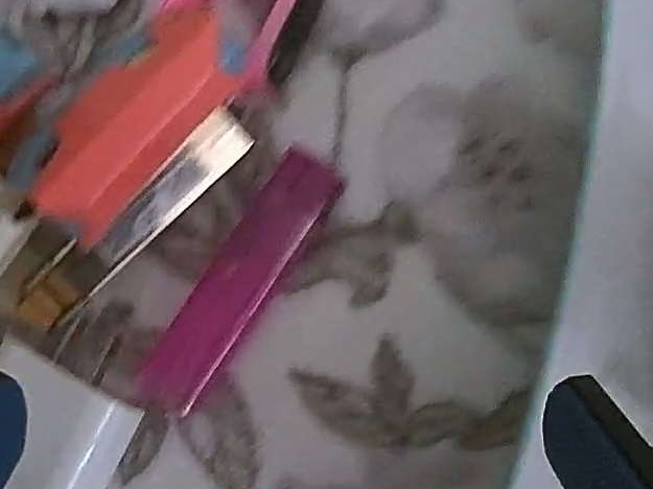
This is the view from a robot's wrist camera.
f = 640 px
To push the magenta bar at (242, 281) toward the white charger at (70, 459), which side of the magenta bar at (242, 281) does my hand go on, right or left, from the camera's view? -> right
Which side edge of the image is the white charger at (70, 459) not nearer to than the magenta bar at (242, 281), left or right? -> right
